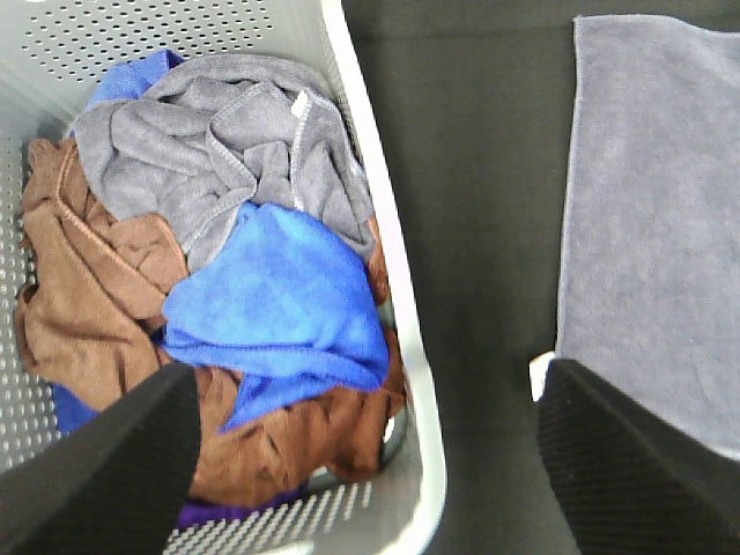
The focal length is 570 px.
the blue cloth at (x=279, y=300) side relative to gripper (left/right):
Left
fingers to the blue cloth at (x=279, y=300) forward along the gripper's axis:
24.3 cm
end effector tip to the brown cloth at (x=82, y=290) distance:
32.4 cm
